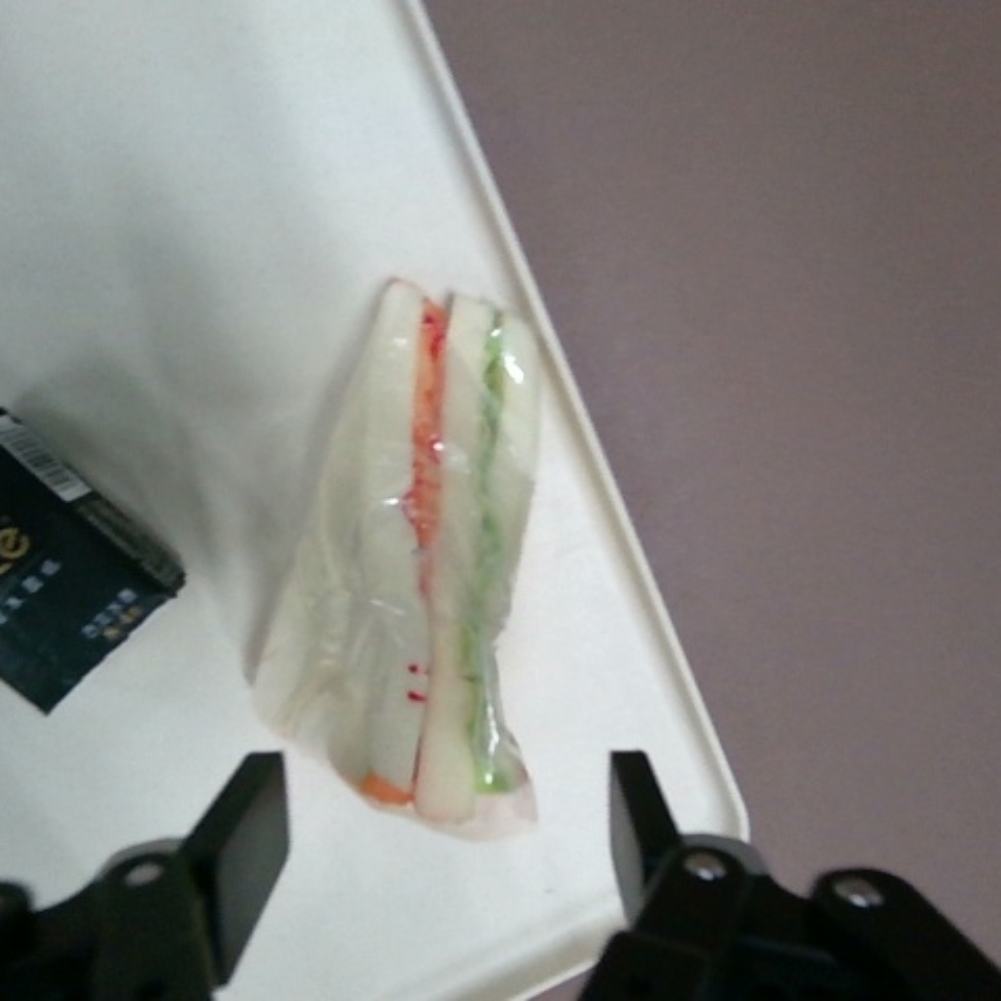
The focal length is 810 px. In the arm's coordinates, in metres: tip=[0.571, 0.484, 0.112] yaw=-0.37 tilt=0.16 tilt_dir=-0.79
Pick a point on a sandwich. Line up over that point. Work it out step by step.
Sandwich: at (434, 605)
Where the gripper would land: (439, 690)
Offset right in the image ≈ 0.000 m
Offset up in the image ≈ 0.016 m
Image right, in the arm's axes = (cos(yaw), sin(yaw)) = (cos(-0.37), sin(-0.37)) = (0.932, -0.362)
Image up, in the arm's axes = (-sin(yaw), cos(yaw)) = (0.362, 0.932)
Move = offset right × image right + offset up × image up = 0.000 × (0.932, -0.362) + 0.016 × (0.362, 0.932) = (0.006, 0.015) m
New position = tip + move = (0.571, 0.484) + (0.006, 0.015) = (0.577, 0.499) m
Distance to move = √(0.006² + 0.015²) = 0.016 m
Lined up to begin with (within 0.02 m)? 0.016 < 0.02, so yes
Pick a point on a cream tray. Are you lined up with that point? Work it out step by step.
Cream tray: at (142, 232)
Where the gripper would land: (439, 690)
Offset right in the image ≈ -0.078 m
Offset up in the image ≈ 0.117 m
Image right, in the arm's axes = (cos(yaw), sin(yaw)) = (cos(-0.37), sin(-0.37)) = (0.932, -0.362)
Image up, in the arm's axes = (-sin(yaw), cos(yaw)) = (0.362, 0.932)
Move = offset right × image right + offset up × image up = -0.078 × (0.932, -0.362) + 0.117 × (0.362, 0.932) = (-0.030, 0.137) m
New position = tip + move = (0.571, 0.484) + (-0.030, 0.137) = (0.541, 0.621) m
Distance to move = √((-0.030)² + 0.137²) = 0.140 m
Lined up (within 0.02 m)? 0.140 ≥ 0.02, so no
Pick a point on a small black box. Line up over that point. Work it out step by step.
Small black box: at (11, 551)
Where the gripper would land: (439, 690)
Offset right in the image ≈ -0.113 m
Offset up in the image ≈ 0.029 m
Image right, in the arm's axes = (cos(yaw), sin(yaw)) = (cos(-0.37), sin(-0.37)) = (0.932, -0.362)
Image up, in the arm's axes = (-sin(yaw), cos(yaw)) = (0.362, 0.932)
Move = offset right × image right + offset up × image up = -0.113 × (0.932, -0.362) + 0.029 × (0.362, 0.932) = (-0.095, 0.068) m
New position = tip + move = (0.571, 0.484) + (-0.095, 0.068) = (0.476, 0.552) m
Distance to move = √((-0.095)² + 0.068²) = 0.117 m
Lined up to begin with (within 0.02 m)? 0.117 ≥ 0.02, so no
